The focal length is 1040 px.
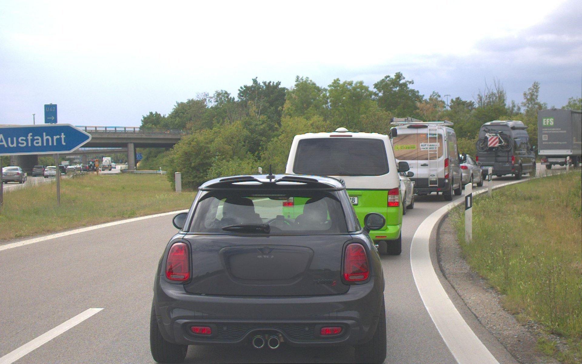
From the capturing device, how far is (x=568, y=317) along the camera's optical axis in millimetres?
10200

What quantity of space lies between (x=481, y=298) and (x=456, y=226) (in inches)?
459

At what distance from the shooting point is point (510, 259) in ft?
48.2

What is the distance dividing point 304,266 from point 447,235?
1390 cm

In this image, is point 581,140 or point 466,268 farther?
point 581,140

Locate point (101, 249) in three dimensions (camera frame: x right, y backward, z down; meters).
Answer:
(-3.15, -17.41, 1.18)

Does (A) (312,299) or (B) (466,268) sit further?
(B) (466,268)

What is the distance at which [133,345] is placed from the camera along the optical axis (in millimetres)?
8611

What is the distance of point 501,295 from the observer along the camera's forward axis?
12.2 meters

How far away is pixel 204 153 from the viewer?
67270mm

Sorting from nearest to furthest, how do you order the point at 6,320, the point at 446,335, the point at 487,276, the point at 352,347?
the point at 352,347 < the point at 446,335 < the point at 6,320 < the point at 487,276

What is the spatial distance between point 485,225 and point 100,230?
804cm

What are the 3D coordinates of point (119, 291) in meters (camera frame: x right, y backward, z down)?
(-1.98, -12.13, 1.32)

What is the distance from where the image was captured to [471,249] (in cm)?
1761

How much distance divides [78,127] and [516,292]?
24.7m

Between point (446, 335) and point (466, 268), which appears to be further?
point (466, 268)

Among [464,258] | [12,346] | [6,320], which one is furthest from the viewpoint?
[464,258]

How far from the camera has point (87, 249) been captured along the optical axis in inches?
683

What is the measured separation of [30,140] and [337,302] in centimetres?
2865

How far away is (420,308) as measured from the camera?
10865mm

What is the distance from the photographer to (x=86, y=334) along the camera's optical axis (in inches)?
362

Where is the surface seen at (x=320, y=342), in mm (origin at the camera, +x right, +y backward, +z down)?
(217, -7208, 1134)

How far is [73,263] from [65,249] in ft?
6.90
